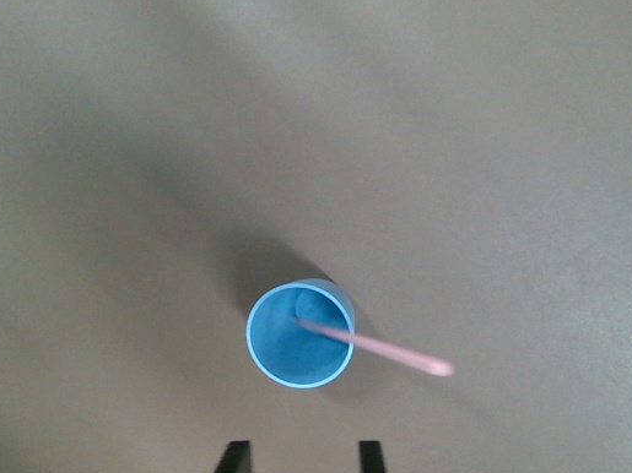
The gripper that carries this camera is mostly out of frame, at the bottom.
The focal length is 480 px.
How far must I translate sideways so my jaws align with the cup near column 302, row 359 (m)?
Answer:
0.015 metres to the left
What distance along the pointing axis separates the jaws from the cup near column 302, row 359?
(A) 0.111 metres
(B) 0.219 metres
Answer:
B
